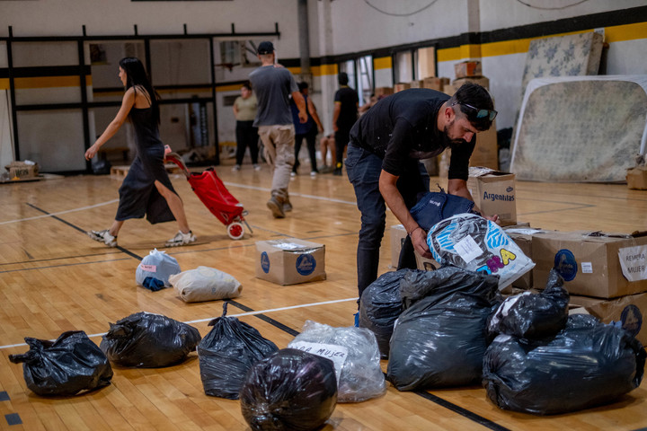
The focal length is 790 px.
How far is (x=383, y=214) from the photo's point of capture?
3893mm

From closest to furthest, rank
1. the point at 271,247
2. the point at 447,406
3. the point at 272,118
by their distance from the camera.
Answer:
1. the point at 447,406
2. the point at 271,247
3. the point at 272,118

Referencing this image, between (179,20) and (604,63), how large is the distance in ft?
30.2

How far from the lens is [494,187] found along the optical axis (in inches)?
169

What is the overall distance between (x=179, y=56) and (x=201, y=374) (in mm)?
18765

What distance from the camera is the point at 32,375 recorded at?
3.19m

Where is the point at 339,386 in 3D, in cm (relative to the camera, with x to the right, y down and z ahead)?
(6, 66, 304)

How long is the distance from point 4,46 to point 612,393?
15.3 m

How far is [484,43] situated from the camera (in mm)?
13211

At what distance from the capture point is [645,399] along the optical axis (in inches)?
115

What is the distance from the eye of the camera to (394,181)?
349 cm

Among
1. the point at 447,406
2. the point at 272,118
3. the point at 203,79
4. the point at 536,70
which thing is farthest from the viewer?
the point at 203,79

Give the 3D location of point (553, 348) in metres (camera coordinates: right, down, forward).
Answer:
(0.82, 0.48, 2.81)

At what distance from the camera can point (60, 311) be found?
184 inches

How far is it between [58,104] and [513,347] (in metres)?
14.9

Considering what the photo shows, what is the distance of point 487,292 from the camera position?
3.15 metres

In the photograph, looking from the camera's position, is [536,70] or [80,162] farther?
[80,162]

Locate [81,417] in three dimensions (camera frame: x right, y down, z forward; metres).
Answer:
(-0.92, 0.77, 2.98)

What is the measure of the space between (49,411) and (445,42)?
1199 centimetres

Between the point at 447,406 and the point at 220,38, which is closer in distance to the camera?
the point at 447,406

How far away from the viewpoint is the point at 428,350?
3.06 metres

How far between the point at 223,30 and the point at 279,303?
1328cm

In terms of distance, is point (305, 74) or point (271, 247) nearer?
point (271, 247)
